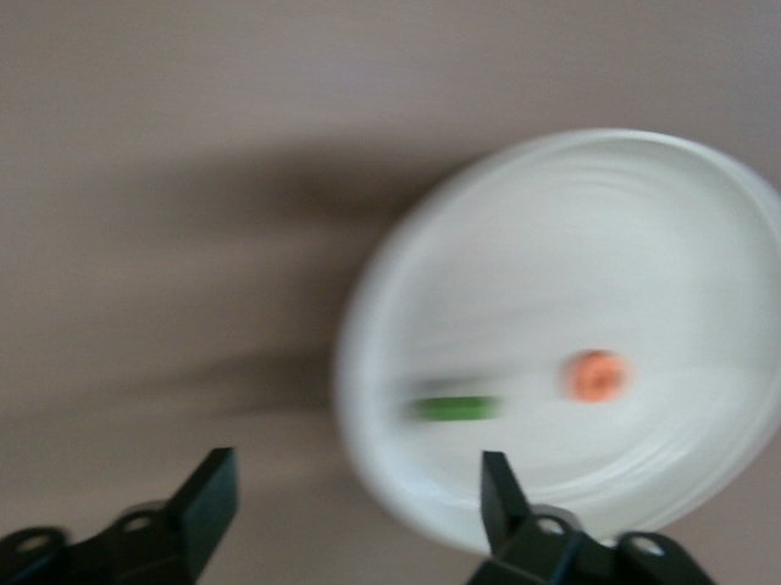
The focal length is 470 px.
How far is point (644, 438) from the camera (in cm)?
23.4
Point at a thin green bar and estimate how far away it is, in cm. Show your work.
Pixel: (455, 407)
Opposite edges: (411, 408), (496, 408)
Apparent span = 496 - 411 = 85 px
True span: about 4.0 cm
Depth = focal length * true span / apparent span = 470 * 4.0 / 85 = 22.1 cm
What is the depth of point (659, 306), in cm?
21.4
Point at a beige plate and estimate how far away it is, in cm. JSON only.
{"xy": [683, 218], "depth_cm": 19.8}
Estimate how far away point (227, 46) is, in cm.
16.9
